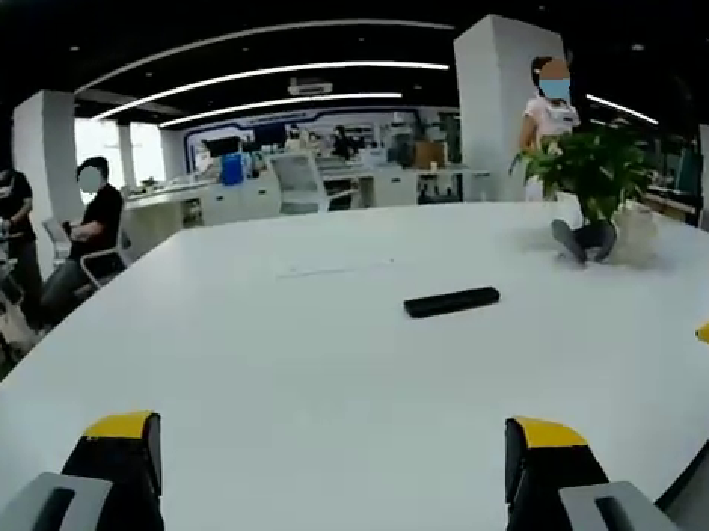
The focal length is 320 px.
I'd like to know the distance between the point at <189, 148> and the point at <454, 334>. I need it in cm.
542 centimeters.
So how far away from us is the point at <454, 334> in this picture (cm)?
39 centimeters.
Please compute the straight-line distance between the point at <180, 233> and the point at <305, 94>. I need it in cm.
435 centimeters.
